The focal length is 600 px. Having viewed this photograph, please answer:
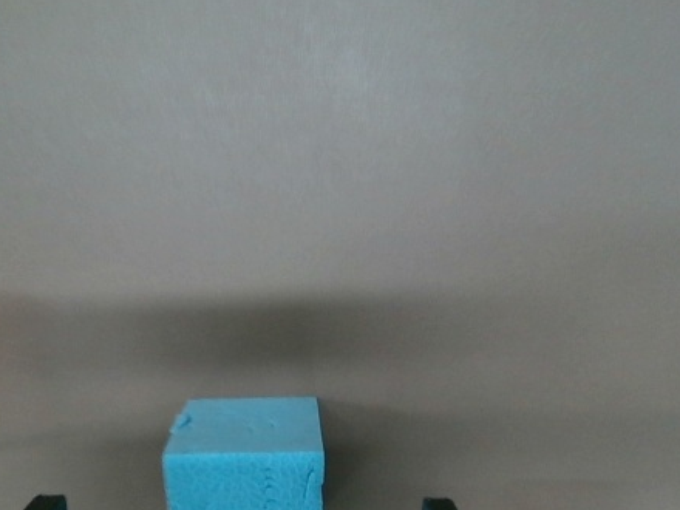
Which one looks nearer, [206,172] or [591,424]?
[206,172]

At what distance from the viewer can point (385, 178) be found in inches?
10.43

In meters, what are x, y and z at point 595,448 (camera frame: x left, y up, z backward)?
(-0.120, -0.092, -0.290)

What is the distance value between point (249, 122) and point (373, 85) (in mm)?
55

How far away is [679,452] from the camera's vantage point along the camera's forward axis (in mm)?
294

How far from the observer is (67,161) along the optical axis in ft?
0.816

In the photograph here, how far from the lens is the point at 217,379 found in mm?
266

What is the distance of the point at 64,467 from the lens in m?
0.262

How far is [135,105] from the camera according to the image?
0.819ft

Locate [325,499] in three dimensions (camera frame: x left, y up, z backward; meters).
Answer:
(0.007, -0.116, -0.278)

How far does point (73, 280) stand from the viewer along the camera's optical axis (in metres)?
0.254

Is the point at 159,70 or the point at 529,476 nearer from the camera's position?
the point at 159,70

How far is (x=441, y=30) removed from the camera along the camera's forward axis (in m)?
0.261

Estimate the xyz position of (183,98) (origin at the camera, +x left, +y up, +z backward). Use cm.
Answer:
(6.7, 6.6, -25.2)

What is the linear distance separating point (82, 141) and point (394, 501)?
217 mm

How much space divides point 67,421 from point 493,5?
261 millimetres

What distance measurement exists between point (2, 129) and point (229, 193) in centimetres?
10.0

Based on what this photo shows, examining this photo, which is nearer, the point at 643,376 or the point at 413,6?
the point at 413,6

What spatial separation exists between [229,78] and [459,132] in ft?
0.332

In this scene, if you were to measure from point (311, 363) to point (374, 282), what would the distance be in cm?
4.7

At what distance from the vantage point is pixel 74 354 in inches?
10.14
